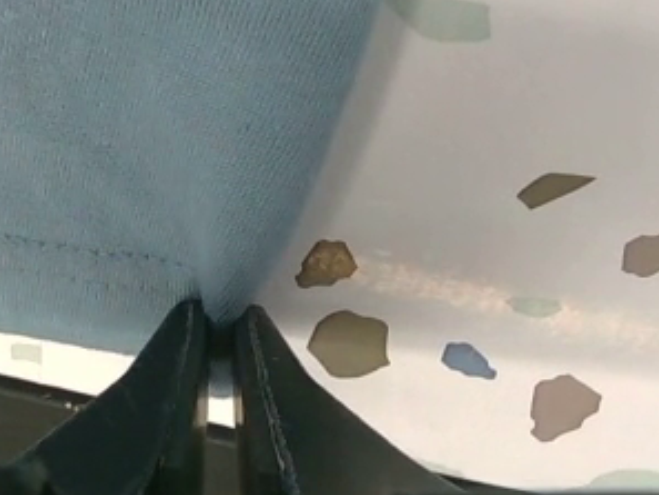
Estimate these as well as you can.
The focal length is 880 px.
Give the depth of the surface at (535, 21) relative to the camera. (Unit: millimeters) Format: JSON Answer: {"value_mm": 108}
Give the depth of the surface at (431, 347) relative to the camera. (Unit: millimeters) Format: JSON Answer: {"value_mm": 155}
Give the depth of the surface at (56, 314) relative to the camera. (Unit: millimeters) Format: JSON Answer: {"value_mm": 152}
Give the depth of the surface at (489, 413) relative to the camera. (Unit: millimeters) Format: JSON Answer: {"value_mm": 168}
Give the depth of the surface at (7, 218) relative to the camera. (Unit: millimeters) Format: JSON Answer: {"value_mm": 137}
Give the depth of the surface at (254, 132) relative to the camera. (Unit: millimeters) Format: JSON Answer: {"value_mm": 118}
